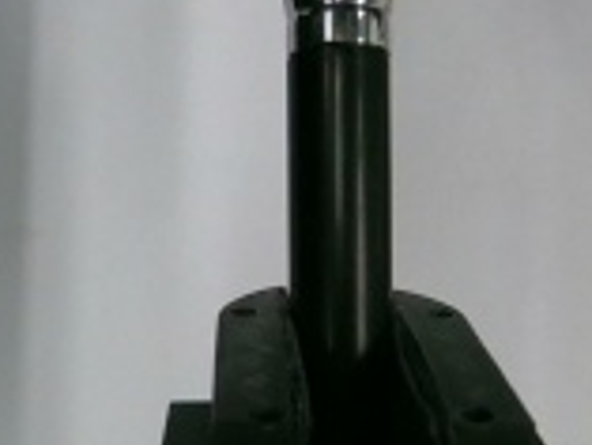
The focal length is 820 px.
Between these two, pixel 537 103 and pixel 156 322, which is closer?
pixel 156 322

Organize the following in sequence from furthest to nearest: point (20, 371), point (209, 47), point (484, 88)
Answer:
1. point (484, 88)
2. point (209, 47)
3. point (20, 371)

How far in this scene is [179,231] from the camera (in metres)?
0.19

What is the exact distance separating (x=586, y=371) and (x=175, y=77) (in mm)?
150

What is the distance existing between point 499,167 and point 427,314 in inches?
6.22

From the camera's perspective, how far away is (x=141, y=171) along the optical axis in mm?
185

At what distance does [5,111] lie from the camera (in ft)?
0.56

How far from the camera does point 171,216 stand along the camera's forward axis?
0.615 ft

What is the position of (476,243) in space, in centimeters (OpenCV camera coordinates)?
(5.0, 0.6, 23.1)

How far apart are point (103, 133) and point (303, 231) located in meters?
0.11

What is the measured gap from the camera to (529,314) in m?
0.24

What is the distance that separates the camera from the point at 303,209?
0.08 meters

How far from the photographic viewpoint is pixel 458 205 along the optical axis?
229 millimetres

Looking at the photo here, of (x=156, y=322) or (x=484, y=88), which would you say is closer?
(x=156, y=322)

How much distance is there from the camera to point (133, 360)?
179 mm

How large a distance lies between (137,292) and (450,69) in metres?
0.11

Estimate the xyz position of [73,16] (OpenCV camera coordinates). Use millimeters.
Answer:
(-49, -44, 181)

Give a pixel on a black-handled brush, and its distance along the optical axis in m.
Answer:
[333, 141], 0.081 m
